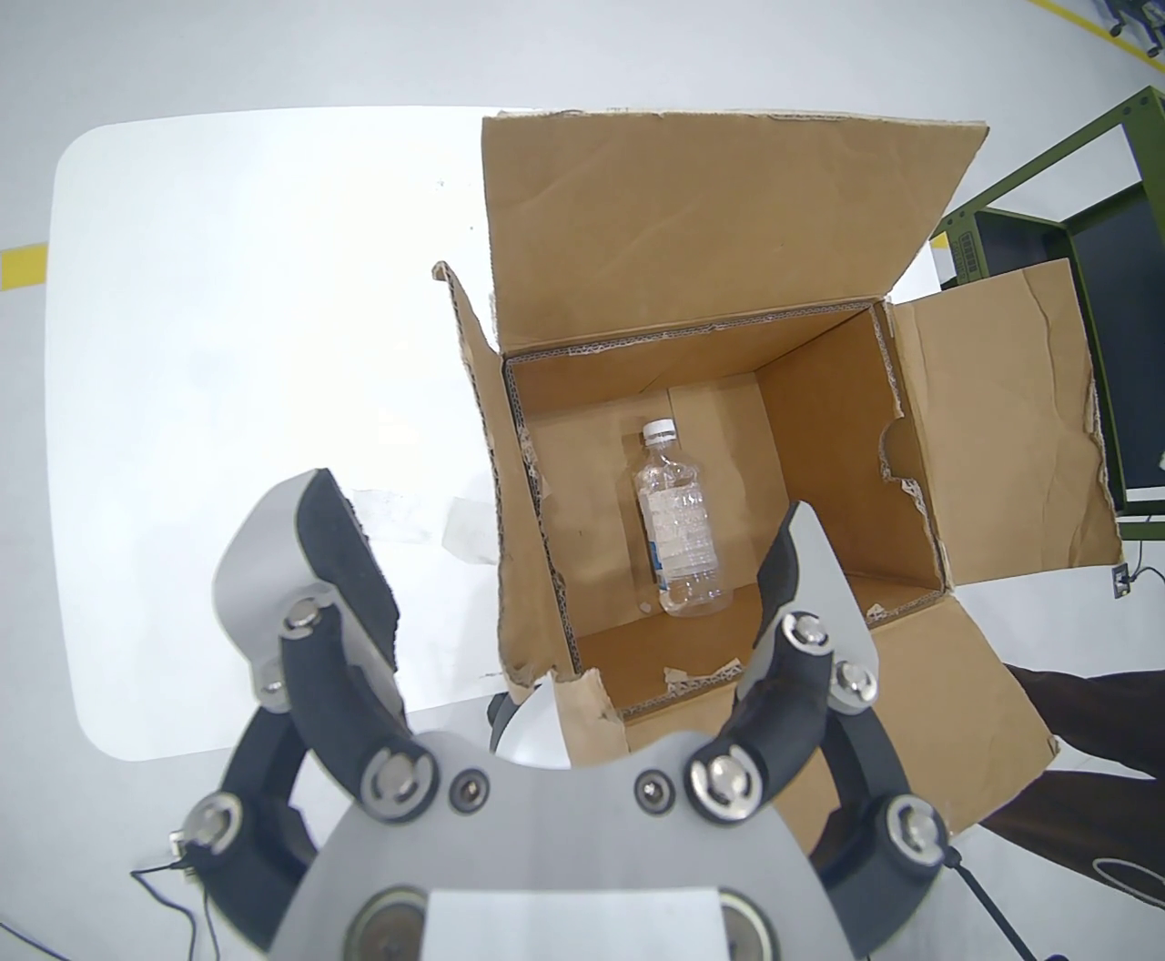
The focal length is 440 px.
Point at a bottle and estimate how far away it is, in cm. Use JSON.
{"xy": [681, 549], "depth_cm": 39.9}
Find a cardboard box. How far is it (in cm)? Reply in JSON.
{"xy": [705, 271], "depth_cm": 25.8}
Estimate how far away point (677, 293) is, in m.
0.268
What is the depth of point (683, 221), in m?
0.225
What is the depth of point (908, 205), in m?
0.258
